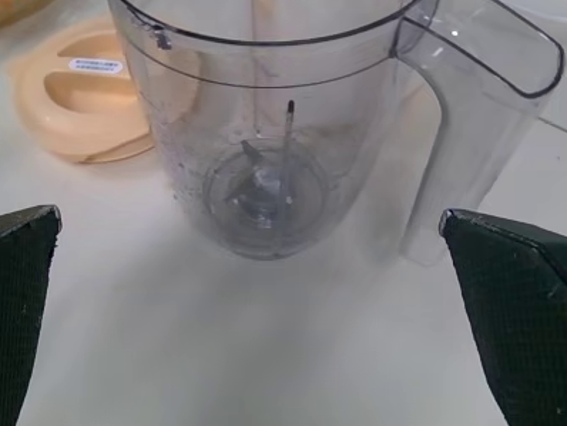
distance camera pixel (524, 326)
3.2 inches
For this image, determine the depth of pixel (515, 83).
6.9 inches
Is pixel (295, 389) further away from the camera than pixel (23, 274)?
Yes
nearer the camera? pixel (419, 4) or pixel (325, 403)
Pixel (419, 4)
